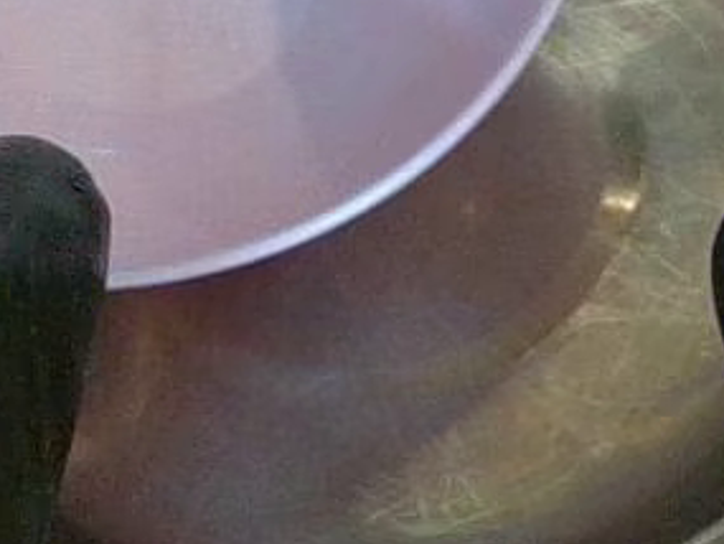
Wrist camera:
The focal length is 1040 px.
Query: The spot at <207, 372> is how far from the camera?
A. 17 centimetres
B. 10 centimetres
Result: A
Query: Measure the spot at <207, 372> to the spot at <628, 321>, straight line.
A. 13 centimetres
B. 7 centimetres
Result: B
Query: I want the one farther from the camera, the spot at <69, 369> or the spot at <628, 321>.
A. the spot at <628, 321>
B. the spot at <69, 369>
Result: A
